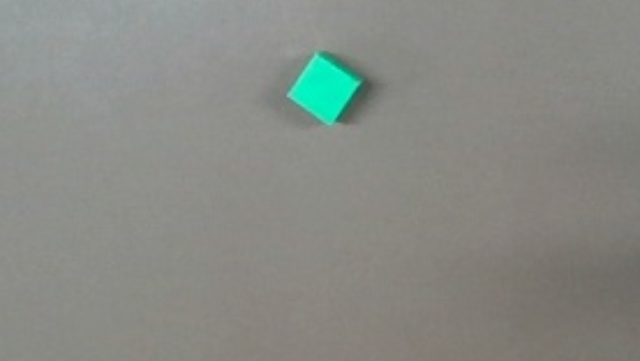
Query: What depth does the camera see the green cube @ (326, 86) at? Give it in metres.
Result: About 0.567 m.
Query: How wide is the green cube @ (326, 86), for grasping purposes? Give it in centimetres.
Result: About 3.6 cm.
